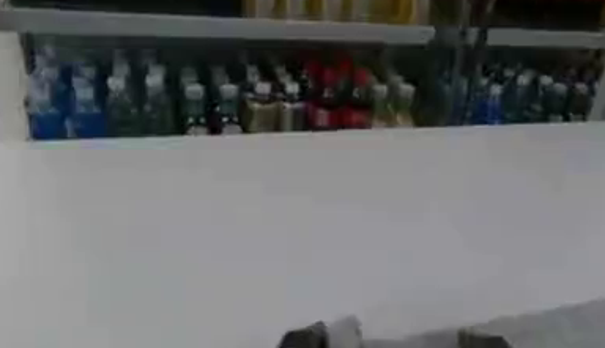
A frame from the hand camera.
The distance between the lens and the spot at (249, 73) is 117.4 centimetres.
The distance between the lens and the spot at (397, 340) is 20.5 centimetres.
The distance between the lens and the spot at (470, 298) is 23.2 centimetres.
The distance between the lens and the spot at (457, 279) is 24.3 centimetres.
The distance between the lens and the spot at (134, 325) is 21.1 centimetres.
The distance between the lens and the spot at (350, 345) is 20.3 centimetres.
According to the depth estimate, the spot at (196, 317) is 21.6 centimetres from the camera.
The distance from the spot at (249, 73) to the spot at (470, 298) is 99.9 centimetres.
